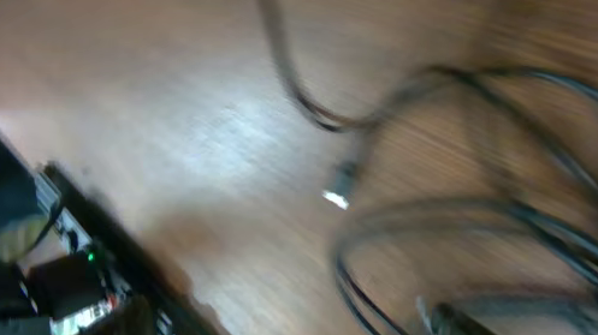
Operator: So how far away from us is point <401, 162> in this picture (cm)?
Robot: About 19.2 centimetres from the camera.
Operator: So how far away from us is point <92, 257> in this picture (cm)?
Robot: About 39.9 centimetres from the camera.
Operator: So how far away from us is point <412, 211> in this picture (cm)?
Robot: About 19.4 centimetres from the camera.
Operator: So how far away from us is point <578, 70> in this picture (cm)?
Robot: About 13.9 centimetres from the camera.
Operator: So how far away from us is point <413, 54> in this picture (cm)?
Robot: About 17.6 centimetres from the camera.
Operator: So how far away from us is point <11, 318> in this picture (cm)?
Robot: About 32.1 centimetres from the camera.
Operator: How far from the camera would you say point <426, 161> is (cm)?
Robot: Depth: 18.4 centimetres.
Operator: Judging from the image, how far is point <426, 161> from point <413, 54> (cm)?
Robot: I get 4.9 centimetres.
